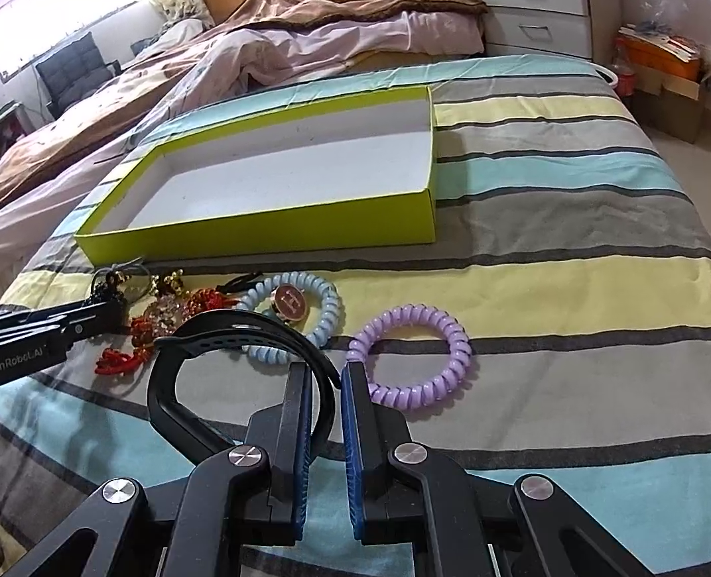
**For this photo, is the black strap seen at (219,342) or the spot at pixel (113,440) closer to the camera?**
black strap seen at (219,342)

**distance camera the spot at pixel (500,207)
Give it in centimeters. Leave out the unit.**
22.3

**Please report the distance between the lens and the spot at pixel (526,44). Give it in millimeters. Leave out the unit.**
1041

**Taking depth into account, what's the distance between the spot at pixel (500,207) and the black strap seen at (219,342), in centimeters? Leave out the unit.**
17.1

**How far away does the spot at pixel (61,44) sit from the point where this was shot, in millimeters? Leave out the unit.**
1887

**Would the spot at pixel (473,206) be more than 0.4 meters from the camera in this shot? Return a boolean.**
false

